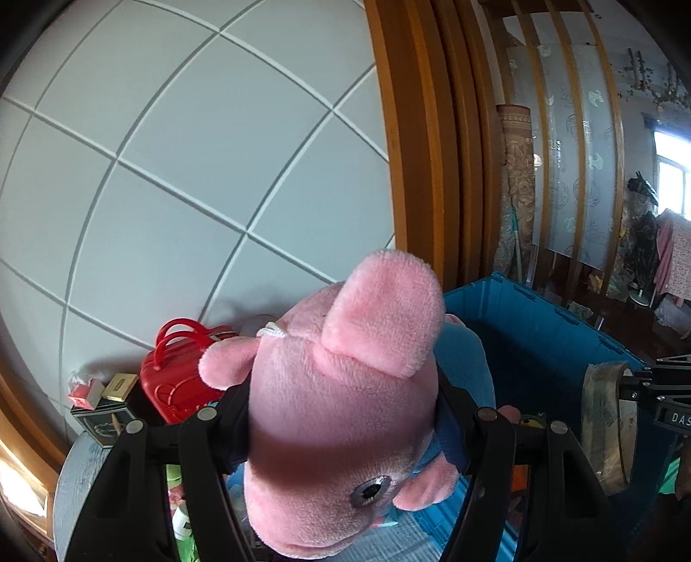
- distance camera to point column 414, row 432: 8.1 centimeters
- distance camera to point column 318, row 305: 9.4 centimeters
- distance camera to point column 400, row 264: 8.3 centimeters
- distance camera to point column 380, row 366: 7.9 centimeters
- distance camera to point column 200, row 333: 58.6 centimeters
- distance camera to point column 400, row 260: 8.3 centimeters
